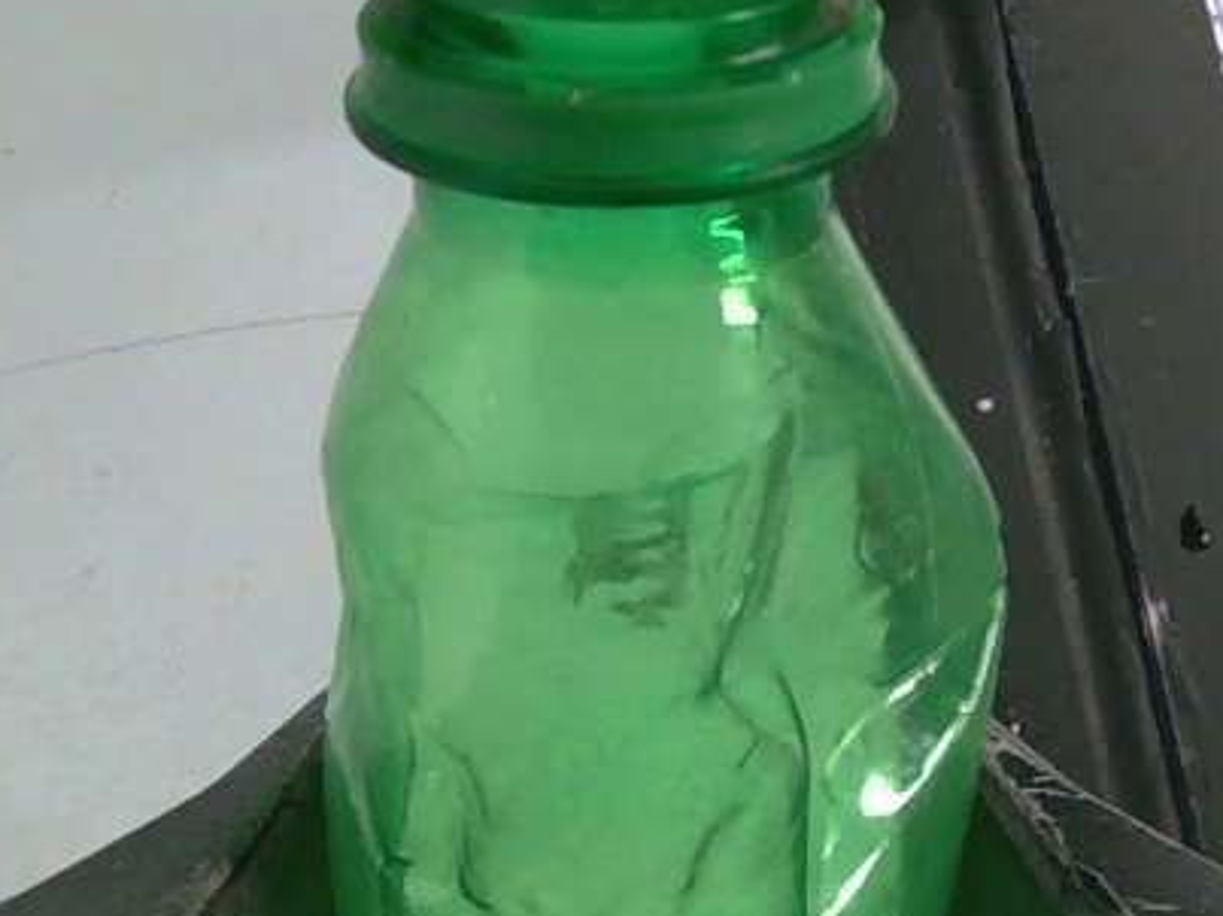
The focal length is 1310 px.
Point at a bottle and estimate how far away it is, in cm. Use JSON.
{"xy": [666, 532], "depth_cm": 7.9}
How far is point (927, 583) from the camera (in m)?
0.094
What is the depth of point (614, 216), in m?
0.071
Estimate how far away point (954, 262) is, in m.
0.345
